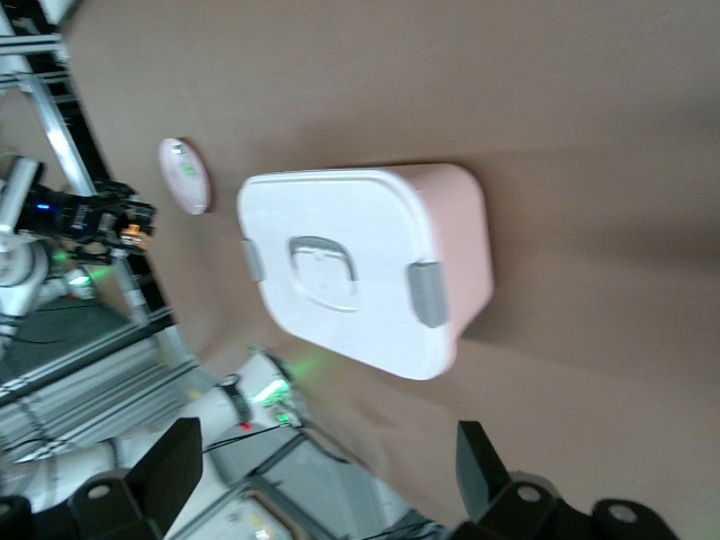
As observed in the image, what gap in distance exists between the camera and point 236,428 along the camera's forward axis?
111.1 cm

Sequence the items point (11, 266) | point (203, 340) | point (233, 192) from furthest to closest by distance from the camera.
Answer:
point (203, 340)
point (233, 192)
point (11, 266)

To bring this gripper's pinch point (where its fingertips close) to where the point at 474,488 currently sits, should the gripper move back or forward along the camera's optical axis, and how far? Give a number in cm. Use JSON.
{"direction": "back", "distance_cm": 3.8}

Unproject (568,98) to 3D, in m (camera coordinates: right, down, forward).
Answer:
(0.192, -0.162, 0.403)

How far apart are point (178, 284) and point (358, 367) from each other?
33.33 inches

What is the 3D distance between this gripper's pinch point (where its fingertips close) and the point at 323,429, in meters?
1.004

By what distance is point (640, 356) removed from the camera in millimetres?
457

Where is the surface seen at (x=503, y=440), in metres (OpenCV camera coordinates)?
(0.213, 0.256, 0.656)

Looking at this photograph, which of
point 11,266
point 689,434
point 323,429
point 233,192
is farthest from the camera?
point 323,429

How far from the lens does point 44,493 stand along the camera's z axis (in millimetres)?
811

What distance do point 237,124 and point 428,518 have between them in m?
0.884

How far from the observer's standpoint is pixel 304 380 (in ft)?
3.484

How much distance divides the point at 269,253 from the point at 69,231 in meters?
0.260

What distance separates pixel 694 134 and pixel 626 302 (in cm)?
17.1

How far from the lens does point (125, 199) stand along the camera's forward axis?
0.602m

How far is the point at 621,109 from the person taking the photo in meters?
0.378

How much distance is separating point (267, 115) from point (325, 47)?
19.0 centimetres

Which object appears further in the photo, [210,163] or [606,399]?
[210,163]

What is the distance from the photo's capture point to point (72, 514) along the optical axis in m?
0.099

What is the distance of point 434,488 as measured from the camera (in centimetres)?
85.1

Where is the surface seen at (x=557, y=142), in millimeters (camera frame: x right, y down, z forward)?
(192, -128, 426)

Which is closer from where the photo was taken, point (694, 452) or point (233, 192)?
point (694, 452)

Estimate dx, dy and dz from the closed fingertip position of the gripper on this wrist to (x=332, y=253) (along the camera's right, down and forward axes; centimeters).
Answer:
(-2.4, -8.0, 33.6)

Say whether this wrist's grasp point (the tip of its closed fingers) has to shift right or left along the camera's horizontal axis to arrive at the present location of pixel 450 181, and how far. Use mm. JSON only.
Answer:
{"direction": "right", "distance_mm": 103}

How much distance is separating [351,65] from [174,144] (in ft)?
2.003

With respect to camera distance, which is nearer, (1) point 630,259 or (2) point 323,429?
(1) point 630,259

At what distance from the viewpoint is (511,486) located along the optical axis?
0.109m
